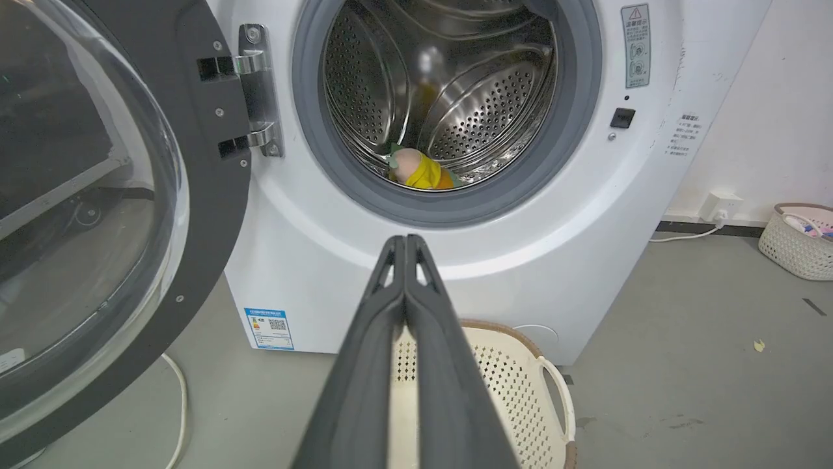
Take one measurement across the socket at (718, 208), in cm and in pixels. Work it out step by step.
Physical size ≈ 10.4 cm
Edges: (711, 222), (728, 192)
Size in the image = √((728 - 711)² + (222 - 192)²) = 34 px
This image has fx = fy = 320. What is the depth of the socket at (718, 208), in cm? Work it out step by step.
Depth = focal length × physical size / size in the image = 320 × 10.4 / 34 = 97.9 cm
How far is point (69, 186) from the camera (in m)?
0.237
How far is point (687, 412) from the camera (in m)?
0.559
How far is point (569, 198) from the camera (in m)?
0.417
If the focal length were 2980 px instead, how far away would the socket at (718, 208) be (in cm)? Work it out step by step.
Depth = focal length × physical size / size in the image = 2980 × 10.4 / 34 = 911.5 cm
